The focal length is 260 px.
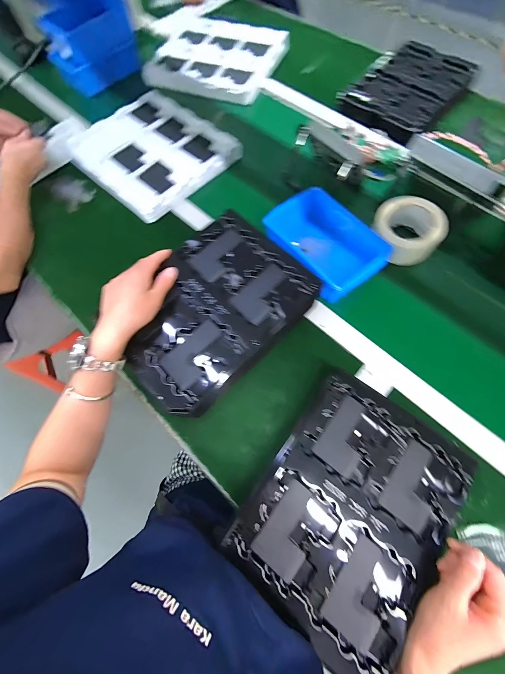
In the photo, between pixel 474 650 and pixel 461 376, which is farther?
pixel 461 376

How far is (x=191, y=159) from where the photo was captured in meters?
0.595

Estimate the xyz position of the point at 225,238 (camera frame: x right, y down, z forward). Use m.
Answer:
(-0.045, -0.164, 0.441)

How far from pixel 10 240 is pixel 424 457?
79.5 centimetres

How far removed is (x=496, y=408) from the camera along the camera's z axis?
43.2 cm

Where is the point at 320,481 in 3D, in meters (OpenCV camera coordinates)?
(0.091, 0.191, 0.350)

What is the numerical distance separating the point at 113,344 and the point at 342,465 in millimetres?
345

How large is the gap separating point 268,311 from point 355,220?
257mm

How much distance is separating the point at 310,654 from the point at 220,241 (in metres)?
0.505

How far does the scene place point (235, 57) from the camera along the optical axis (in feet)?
2.372

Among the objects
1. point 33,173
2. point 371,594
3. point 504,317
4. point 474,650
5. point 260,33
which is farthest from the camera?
point 260,33

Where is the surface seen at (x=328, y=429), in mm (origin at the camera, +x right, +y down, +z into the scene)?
(107, 130, 372)

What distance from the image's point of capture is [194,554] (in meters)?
0.289

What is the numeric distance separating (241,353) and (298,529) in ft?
0.767

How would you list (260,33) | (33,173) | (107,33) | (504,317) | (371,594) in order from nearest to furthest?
(371,594) < (504,317) < (33,173) < (107,33) < (260,33)

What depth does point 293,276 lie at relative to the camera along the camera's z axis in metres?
0.418

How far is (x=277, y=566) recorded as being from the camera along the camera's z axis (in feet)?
1.045

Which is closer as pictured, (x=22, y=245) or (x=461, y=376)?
(x=461, y=376)

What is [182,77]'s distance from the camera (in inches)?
28.13

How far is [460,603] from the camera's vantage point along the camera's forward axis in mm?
266

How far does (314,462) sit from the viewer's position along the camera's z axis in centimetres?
35.9

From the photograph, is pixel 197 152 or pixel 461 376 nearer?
pixel 461 376

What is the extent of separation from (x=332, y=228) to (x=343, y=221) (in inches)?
0.93
